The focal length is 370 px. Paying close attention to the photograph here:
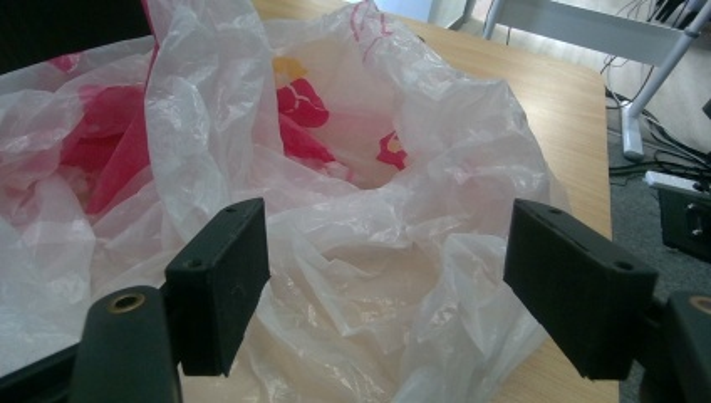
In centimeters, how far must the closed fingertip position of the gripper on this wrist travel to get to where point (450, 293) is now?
3.7

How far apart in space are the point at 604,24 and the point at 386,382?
6.225 feet

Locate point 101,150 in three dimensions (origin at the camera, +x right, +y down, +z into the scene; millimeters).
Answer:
(-144, -29, 205)

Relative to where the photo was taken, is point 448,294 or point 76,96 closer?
point 448,294

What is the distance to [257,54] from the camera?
16.4 centimetres

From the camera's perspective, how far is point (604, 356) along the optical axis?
70 mm

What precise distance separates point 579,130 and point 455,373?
1.127 feet

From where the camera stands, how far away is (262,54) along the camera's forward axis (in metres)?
0.17

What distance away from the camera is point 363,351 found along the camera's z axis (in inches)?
6.19

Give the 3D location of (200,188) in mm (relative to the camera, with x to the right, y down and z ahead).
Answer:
(-58, -5, 137)

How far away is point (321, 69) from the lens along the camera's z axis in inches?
10.06

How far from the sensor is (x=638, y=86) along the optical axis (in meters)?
1.93

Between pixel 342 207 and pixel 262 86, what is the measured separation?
0.07 metres

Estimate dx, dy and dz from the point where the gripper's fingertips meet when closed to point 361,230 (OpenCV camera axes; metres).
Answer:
(-0.006, 0.008, 0.072)

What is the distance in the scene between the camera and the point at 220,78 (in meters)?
0.15

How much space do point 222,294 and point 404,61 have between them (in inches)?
6.73

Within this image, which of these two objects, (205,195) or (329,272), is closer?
(205,195)

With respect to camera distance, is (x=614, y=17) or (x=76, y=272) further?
(x=614, y=17)

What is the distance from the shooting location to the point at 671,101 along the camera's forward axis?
6.240 feet

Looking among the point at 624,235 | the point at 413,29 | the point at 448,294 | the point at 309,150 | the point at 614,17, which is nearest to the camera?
the point at 448,294

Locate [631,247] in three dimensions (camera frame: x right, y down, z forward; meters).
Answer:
(0.851, 0.143, 1.113)

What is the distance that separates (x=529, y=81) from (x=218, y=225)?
44.6cm

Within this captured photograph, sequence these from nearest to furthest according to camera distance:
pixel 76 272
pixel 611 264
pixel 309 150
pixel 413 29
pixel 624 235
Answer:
pixel 611 264
pixel 76 272
pixel 309 150
pixel 413 29
pixel 624 235

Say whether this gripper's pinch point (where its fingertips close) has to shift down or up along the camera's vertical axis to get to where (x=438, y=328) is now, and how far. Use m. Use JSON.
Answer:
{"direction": "down", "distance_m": 0.033}

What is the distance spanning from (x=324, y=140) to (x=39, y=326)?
0.20 m

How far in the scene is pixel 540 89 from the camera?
0.42m

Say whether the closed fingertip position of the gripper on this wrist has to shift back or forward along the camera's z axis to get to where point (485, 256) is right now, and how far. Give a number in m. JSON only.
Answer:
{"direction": "forward", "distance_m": 0.035}
